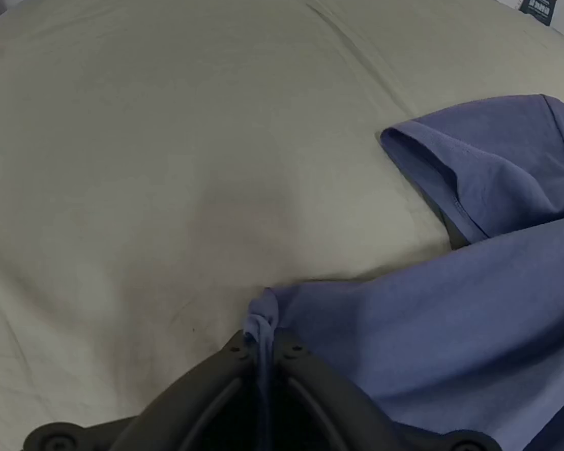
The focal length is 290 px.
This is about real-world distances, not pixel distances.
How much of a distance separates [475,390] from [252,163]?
16.2cm

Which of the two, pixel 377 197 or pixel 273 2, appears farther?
pixel 273 2

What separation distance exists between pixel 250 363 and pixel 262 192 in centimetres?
8.4

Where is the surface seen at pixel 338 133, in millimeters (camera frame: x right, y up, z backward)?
(34, 55, -166)

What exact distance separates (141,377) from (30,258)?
9.3 centimetres

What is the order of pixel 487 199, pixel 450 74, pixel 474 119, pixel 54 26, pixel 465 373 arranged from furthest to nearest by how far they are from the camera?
1. pixel 54 26
2. pixel 450 74
3. pixel 474 119
4. pixel 487 199
5. pixel 465 373

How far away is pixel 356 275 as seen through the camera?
12.8 centimetres

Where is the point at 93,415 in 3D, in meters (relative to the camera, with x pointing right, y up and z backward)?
(-0.080, -0.084, -0.090)

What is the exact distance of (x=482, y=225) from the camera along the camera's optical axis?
5.41 inches

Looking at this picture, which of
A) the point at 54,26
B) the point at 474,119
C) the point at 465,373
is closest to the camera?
the point at 465,373

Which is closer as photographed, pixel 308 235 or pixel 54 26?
pixel 308 235

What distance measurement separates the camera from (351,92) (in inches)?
7.37

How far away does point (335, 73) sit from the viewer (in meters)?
0.197

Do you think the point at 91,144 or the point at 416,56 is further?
the point at 416,56

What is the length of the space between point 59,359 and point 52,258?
53 mm

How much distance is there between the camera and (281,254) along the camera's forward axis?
130 millimetres

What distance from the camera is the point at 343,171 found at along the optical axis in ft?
0.504

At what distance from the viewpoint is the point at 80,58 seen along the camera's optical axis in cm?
20.8

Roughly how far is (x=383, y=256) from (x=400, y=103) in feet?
0.400

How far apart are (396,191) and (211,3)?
0.303 meters

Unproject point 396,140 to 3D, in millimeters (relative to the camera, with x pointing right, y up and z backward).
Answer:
(70, 51, -161)

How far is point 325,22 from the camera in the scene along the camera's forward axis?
24.5 centimetres

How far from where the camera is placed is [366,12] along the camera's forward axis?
10.57 inches
